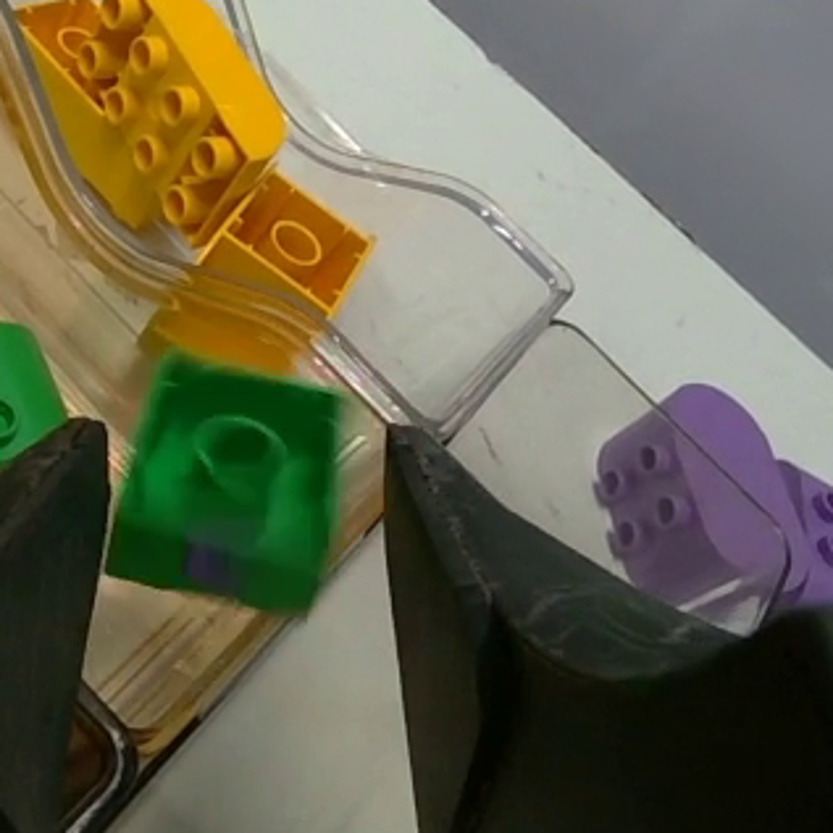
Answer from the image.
In the OpenGL convention, where the camera looks down the negative z axis, which object has the more negative z value, the green brick at (224, 476) or the yellow bricks at (153, 88)?
The yellow bricks
If the green brick at (224, 476) were picked up and set down right beside the yellow bricks at (153, 88), would it have moved mostly away from the camera or toward the camera?
Away from the camera
